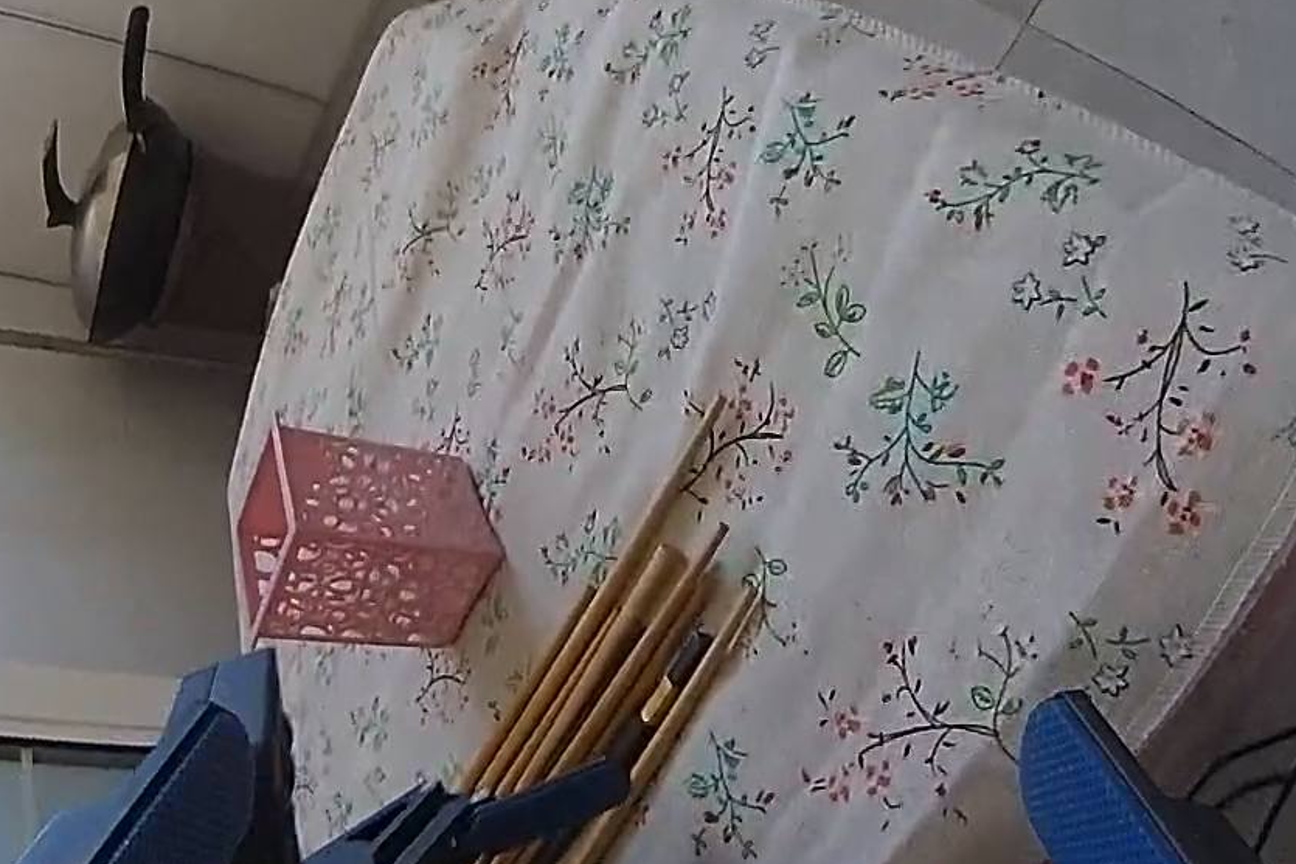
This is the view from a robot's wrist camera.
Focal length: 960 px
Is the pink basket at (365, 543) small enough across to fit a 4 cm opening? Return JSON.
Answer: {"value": false}
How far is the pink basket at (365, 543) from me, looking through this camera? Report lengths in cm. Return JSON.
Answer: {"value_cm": 38.2}
